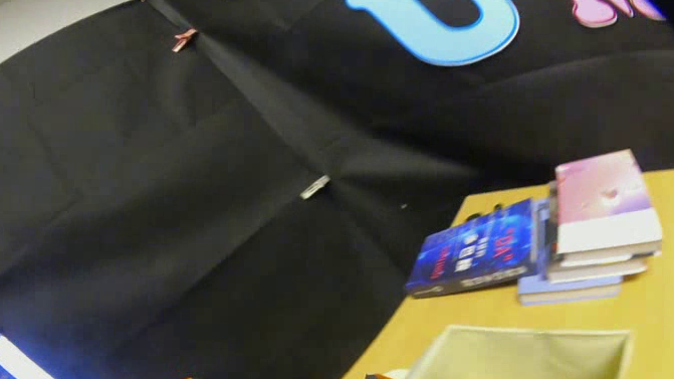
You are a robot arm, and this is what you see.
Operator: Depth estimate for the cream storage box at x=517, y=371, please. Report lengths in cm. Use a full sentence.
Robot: The distance between the lens and the cream storage box at x=517, y=371 is 26.2 centimeters.
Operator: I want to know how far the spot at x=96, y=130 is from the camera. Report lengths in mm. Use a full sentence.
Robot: The estimated depth of the spot at x=96, y=130 from the camera is 778 millimeters.
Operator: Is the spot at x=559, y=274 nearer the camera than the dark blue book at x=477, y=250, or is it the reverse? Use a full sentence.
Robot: Weighing the spot at x=559, y=274 against the dark blue book at x=477, y=250 for camera distance, the nearer is the spot at x=559, y=274.
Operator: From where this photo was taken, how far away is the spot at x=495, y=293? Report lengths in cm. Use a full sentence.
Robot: The camera is separated from the spot at x=495, y=293 by 49.3 centimeters.
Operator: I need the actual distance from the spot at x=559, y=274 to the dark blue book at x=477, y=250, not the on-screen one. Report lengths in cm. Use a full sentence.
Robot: The actual distance between the spot at x=559, y=274 and the dark blue book at x=477, y=250 is close to 17.9 centimeters.
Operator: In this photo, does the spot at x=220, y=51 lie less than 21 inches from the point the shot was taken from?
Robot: No.
